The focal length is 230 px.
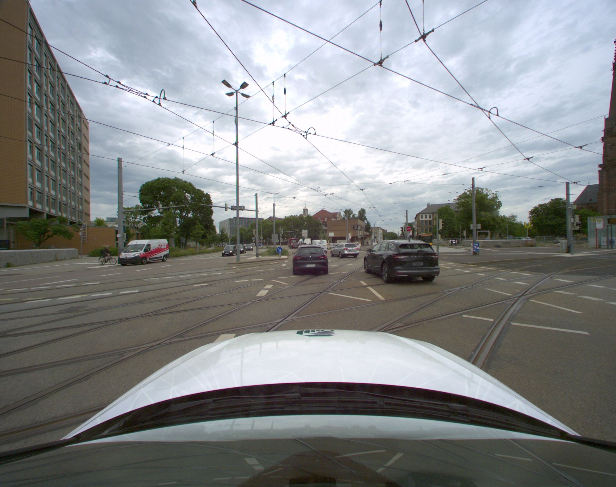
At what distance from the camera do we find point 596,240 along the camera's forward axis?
1202 inches

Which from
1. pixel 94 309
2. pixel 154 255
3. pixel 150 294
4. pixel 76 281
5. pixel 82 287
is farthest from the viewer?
pixel 154 255

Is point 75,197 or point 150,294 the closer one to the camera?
point 150,294

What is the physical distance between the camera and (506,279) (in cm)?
888

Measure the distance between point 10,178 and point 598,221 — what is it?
75798 mm

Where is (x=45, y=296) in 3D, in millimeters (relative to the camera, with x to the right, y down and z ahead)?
(-8464, 1703, 7302)

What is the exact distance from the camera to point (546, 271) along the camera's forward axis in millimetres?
10529

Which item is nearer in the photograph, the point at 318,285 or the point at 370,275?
the point at 318,285

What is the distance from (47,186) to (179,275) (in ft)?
174

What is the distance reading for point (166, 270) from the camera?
50.6ft

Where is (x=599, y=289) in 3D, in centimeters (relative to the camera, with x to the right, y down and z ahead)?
(842, 137, 676)

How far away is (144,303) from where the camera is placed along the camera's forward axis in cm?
608

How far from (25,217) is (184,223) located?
26237 millimetres

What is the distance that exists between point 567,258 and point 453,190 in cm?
1036

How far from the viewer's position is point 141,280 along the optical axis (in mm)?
10422

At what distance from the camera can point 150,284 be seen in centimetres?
913

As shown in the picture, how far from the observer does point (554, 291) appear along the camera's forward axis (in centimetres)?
661

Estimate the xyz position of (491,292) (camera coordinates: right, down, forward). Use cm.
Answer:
(517, 142, 664)

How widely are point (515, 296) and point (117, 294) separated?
11.7m

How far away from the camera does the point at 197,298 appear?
6662 millimetres

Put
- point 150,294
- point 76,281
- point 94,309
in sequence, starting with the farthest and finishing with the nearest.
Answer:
point 76,281 > point 150,294 > point 94,309

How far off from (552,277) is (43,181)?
212 feet

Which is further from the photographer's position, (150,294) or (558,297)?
(150,294)
